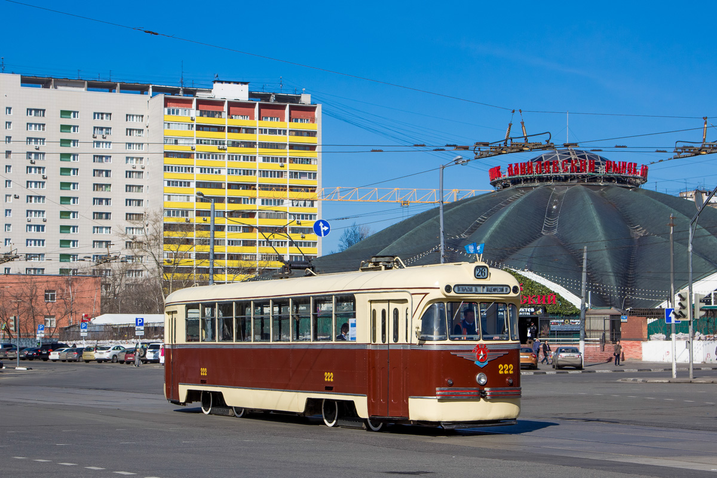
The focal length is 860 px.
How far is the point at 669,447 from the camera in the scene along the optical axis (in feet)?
45.6

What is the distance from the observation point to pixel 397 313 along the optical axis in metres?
15.6

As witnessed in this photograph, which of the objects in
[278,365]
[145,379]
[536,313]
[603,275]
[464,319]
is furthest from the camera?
[603,275]

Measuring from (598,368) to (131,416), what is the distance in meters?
35.8

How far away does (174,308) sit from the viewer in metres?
22.5

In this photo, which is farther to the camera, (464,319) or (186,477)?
(464,319)

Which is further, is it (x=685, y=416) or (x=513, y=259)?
(x=513, y=259)

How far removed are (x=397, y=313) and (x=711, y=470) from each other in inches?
243

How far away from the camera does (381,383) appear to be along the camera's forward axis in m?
15.6

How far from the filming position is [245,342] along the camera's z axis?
19.5 meters

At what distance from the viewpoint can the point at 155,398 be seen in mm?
27500

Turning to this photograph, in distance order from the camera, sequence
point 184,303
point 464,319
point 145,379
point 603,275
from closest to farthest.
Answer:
1. point 464,319
2. point 184,303
3. point 145,379
4. point 603,275

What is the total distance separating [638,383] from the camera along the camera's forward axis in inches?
1371

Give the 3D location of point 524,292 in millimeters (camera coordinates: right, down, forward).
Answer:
(12063, 3876, 62562)

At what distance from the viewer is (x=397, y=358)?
15.4 m

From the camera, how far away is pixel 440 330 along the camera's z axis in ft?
49.9

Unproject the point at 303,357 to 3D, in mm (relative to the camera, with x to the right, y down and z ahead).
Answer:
(-1110, 2407, 17516)

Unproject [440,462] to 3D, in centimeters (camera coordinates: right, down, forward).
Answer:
(113, 306, 1184)

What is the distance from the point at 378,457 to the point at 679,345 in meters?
47.0

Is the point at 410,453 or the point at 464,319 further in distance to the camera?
the point at 464,319

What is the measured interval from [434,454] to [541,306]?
50063mm

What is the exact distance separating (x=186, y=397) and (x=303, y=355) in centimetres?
554

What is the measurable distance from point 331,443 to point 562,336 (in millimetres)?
47533
